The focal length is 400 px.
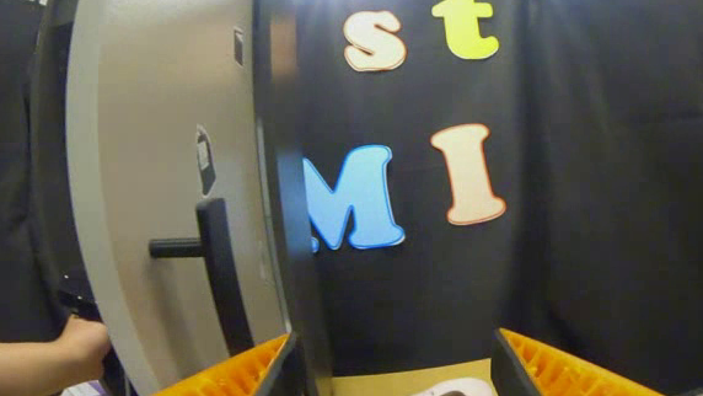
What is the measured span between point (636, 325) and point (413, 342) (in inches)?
23.03

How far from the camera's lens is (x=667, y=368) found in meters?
0.630

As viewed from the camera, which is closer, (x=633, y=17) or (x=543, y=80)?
(x=633, y=17)

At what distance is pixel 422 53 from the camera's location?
1.085 meters

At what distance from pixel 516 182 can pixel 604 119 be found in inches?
12.27

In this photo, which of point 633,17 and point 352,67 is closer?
point 633,17

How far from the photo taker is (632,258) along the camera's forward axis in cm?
75.9

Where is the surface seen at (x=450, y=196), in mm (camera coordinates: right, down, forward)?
(264, -3, 1029)

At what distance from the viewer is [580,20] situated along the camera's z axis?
33.65 inches

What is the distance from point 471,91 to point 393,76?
231 mm

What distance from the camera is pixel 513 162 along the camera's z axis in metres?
1.022

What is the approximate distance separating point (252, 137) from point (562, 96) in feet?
2.945

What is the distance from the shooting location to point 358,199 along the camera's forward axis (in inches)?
40.58

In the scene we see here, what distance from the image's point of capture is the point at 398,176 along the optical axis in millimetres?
1042

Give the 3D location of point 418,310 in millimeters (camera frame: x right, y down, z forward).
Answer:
(172, 344, 1005)

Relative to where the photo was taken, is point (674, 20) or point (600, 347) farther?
point (600, 347)

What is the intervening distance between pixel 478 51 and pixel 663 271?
0.876 metres

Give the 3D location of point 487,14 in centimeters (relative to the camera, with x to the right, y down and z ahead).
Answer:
(43.0, -67.0, 108.7)

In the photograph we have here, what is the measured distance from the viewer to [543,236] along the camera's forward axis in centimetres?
98.9

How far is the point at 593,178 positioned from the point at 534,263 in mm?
310

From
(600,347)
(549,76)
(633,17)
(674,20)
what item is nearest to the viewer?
(674,20)

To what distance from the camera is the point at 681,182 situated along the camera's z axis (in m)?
0.634

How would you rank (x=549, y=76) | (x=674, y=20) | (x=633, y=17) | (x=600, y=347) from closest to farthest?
(x=674, y=20) → (x=633, y=17) → (x=600, y=347) → (x=549, y=76)
